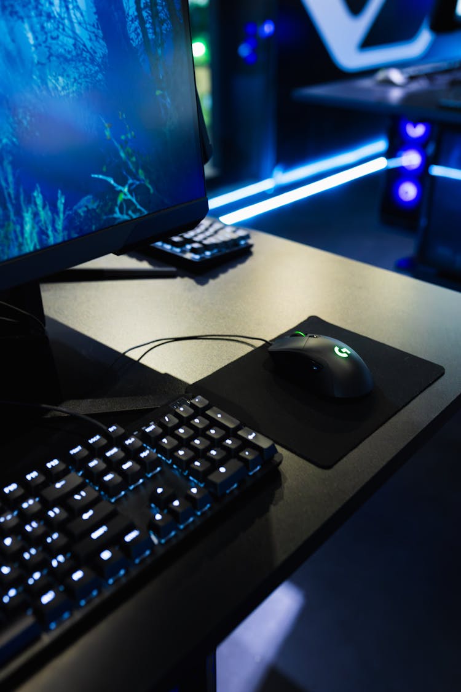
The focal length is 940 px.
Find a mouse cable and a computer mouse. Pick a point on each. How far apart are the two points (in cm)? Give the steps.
Mouse cable: pixel (173, 339), depth ~ 92.3 cm
Computer mouse: pixel (322, 365), depth ~ 82.8 cm
Difference in the image plane ~ 13.9 cm
Depth difference = 92.3 - 82.8 = 9.5 cm
Straight-line distance = sqrt(difference in the image plane**2 + depth difference**2) = sqrt(13.9**2 + 9.5**2) = 16.8 cm
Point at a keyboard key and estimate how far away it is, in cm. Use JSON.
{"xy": [101, 538], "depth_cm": 66.1}
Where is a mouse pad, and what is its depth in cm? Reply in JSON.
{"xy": [311, 409], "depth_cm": 81.9}
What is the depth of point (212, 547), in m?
0.69
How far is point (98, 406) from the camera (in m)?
0.81
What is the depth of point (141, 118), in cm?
81.2
